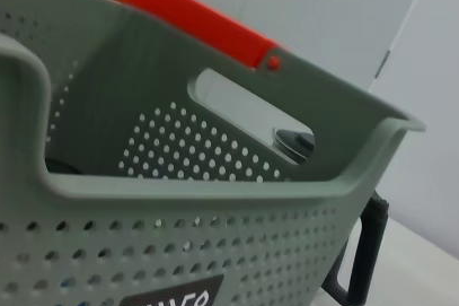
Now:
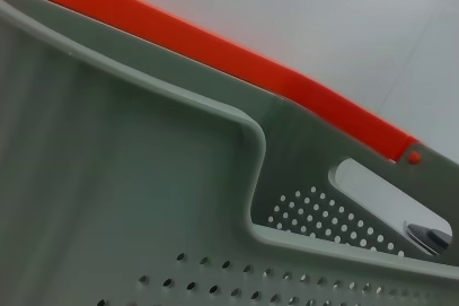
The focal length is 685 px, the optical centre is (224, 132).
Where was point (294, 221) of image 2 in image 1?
[156, 141]
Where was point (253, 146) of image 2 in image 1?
[34, 84]
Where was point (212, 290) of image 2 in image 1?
[18, 259]
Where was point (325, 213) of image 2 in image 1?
[187, 130]
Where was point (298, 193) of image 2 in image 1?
[157, 111]
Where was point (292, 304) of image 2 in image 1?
[126, 255]
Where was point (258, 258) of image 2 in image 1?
[72, 212]
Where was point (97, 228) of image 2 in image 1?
out of view
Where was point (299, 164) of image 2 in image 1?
[156, 79]
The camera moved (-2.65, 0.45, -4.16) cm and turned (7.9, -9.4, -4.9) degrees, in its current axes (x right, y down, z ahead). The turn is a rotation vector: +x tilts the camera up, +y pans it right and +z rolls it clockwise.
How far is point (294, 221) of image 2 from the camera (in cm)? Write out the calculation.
Match in image 1: (156, 141)
Lens distortion: small
Without the rotation = (156, 141) rotated by (-7.9, 9.4, 4.9) degrees = (264, 235)
Shift in x = 264 - 294 = -30 px
Pixels from centre = 264 - 224 = 40 px
Depth = (focal length * move right - pixels from centre * move ahead) / shift = (685 * (-2.65) - 40 * (-4.16)) / (-30) = (-1815.25 - (-166.4)) / (-30) = -1648.85 / (-30) = 55.0 cm
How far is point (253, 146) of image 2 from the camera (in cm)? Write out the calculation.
Match in image 1: (34, 84)
Lens distortion: small
Without the rotation = (34, 84) rotated by (-7.9, 9.4, 4.9) degrees = (152, 168)
Shift in x = 152 - 253 = -101 px
Pixels from centre = 152 - 224 = -72 px
Depth = (focal length * move right - pixels from centre * move ahead) / shift = (685 * (-2.65) - (-72) * (-4.16)) / (-101) = (-1815.25 - 299.52) / (-101) = -2114.77 / (-101) = 20.9 cm
